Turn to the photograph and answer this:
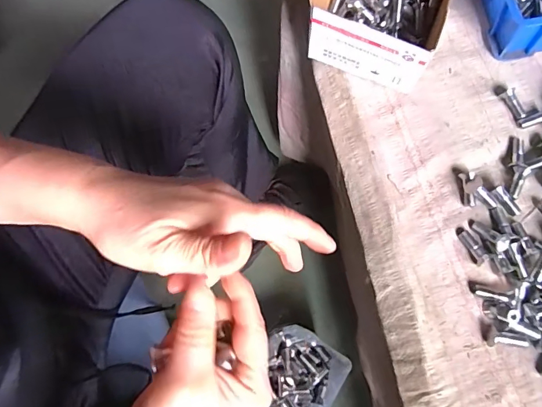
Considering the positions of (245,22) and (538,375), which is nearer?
(538,375)

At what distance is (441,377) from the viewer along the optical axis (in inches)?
14.97

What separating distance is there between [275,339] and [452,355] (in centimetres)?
28.1

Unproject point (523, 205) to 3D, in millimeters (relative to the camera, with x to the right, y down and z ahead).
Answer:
(267, 2, 420)

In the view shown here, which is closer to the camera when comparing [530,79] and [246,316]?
[246,316]

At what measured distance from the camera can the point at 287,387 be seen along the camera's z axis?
0.595 m

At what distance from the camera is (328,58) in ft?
1.520

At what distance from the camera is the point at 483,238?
405 millimetres

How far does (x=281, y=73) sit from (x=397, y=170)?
9.70 inches

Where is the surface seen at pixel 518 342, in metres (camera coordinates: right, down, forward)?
(0.230, 0.128, 0.381)

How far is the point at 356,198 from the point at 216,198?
23.9cm

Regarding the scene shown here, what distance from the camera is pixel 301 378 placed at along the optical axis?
0.600 metres

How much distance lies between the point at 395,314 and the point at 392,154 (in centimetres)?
16.4

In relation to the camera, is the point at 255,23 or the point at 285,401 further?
the point at 255,23

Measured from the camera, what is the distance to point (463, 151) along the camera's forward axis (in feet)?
1.449

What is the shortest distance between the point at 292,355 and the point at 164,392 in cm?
39.9

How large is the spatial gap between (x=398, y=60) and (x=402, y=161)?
10.6 centimetres

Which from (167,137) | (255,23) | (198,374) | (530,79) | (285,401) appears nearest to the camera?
(198,374)

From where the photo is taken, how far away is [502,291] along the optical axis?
39.1 cm

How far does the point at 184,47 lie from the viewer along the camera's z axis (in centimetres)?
37.8

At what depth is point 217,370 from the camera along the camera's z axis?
255mm

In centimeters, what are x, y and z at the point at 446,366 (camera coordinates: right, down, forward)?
(16.0, 14.7, 38.2)

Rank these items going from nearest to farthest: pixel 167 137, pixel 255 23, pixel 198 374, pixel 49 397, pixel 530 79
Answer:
pixel 198 374, pixel 49 397, pixel 167 137, pixel 530 79, pixel 255 23
